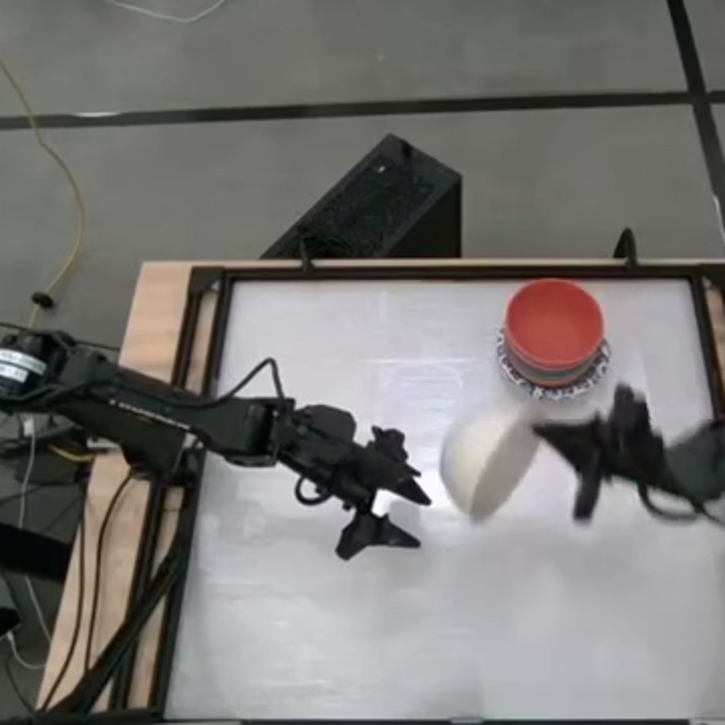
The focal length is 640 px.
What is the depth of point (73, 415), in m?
0.771
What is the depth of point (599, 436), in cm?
74.6
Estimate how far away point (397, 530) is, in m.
0.791
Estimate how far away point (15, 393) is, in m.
0.676
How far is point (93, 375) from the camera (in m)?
0.676
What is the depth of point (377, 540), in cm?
79.6
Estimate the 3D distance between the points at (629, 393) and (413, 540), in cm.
32.1
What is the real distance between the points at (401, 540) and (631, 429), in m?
0.322
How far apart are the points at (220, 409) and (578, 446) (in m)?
0.412
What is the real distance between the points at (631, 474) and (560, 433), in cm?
9.3
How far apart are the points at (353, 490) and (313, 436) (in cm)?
11.7
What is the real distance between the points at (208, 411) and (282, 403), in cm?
8.3
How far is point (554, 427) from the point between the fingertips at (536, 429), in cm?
2.2
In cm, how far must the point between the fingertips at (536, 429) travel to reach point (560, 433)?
2.9
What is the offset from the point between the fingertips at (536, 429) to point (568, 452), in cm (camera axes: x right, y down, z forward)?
3.5, 2.4, -1.9
